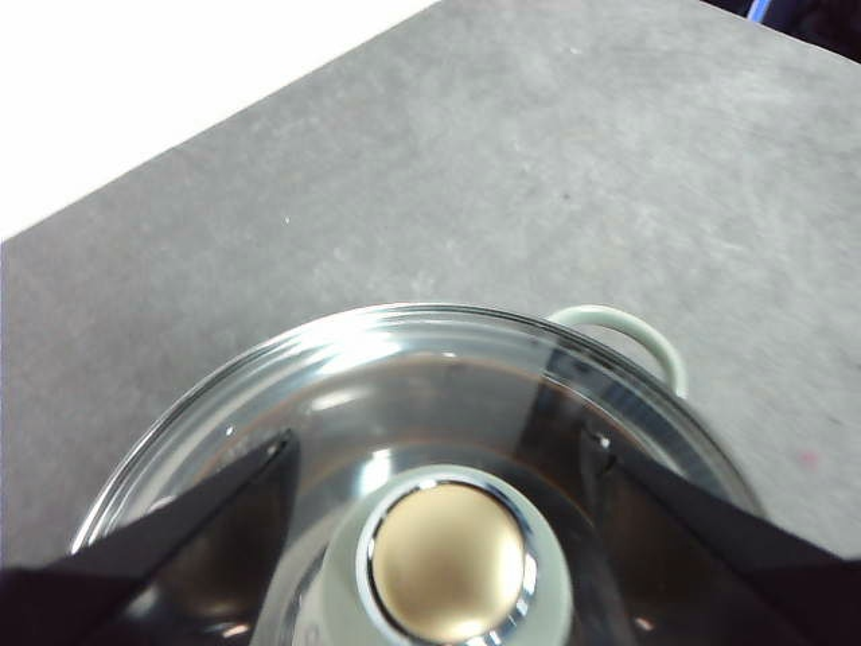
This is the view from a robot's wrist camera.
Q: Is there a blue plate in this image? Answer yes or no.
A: No
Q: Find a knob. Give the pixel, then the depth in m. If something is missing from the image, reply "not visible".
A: [447, 557], 0.16 metres
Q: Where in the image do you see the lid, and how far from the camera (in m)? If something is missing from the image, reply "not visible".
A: [402, 390], 0.27 metres
